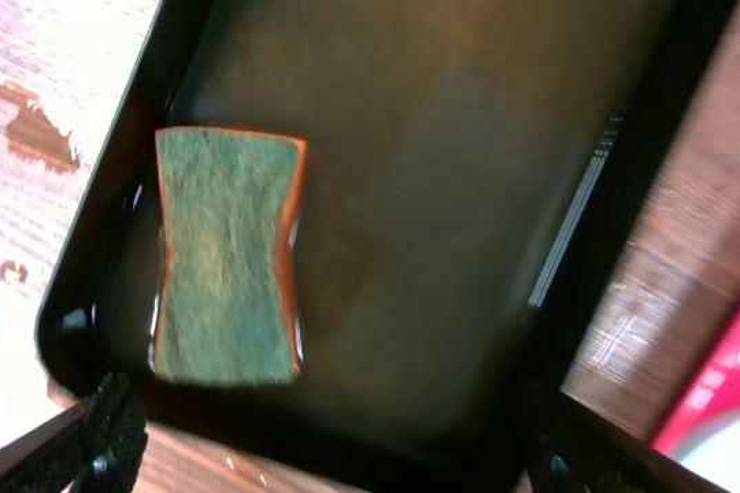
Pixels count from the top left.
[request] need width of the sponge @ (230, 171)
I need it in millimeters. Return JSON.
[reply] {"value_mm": 42}
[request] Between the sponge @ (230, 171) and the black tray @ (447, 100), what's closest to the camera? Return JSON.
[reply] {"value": "sponge"}
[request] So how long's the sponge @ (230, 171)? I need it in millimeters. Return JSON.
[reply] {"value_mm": 91}
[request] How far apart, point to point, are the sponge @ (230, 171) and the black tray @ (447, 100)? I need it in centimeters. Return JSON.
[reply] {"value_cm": 9.7}
